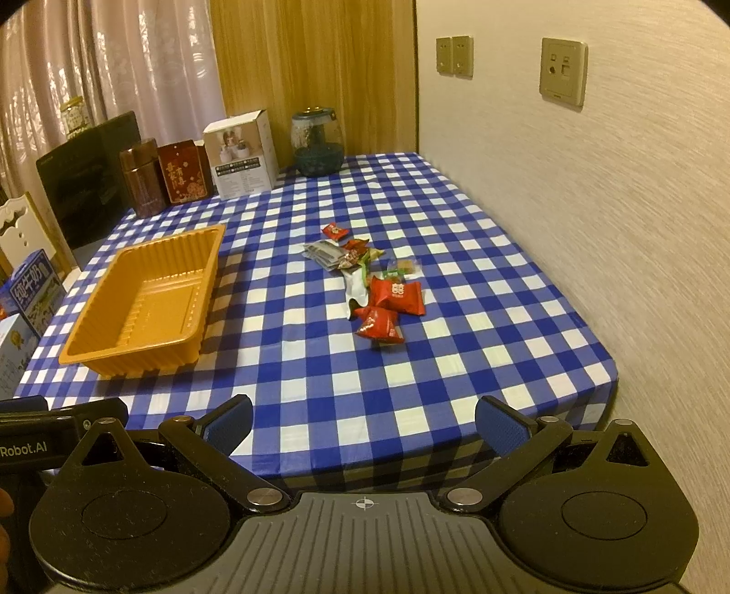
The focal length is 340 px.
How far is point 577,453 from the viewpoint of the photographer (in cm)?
7.3

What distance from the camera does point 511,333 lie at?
374 mm

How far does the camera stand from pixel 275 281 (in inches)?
19.04

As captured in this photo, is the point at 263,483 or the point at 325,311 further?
the point at 325,311

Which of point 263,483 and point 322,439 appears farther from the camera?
point 322,439

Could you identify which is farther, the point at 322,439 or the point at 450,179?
the point at 450,179

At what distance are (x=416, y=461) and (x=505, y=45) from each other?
58.4 cm

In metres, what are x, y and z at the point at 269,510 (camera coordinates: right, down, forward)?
(-0.017, 0.035, 0.054)

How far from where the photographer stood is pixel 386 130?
838 millimetres

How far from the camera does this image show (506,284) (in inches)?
17.35

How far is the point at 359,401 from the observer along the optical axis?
0.326 metres

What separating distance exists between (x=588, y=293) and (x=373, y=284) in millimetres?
278

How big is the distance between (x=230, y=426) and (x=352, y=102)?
2.925 feet

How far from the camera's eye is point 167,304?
18.44 inches

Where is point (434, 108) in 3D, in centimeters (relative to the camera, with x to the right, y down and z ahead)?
(17.2, -50.9, 71.3)

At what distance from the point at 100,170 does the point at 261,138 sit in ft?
1.965

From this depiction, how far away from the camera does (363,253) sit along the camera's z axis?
460 millimetres

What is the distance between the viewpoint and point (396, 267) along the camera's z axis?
46.6 cm

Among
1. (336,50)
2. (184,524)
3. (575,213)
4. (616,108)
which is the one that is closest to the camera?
(184,524)

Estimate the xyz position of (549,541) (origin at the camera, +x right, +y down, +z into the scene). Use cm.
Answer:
(3.1, 3.7, 4.1)

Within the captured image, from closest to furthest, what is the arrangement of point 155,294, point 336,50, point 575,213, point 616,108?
point 616,108 < point 575,213 < point 155,294 < point 336,50

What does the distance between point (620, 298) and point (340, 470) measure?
1.158 feet

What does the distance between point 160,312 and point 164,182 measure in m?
0.485
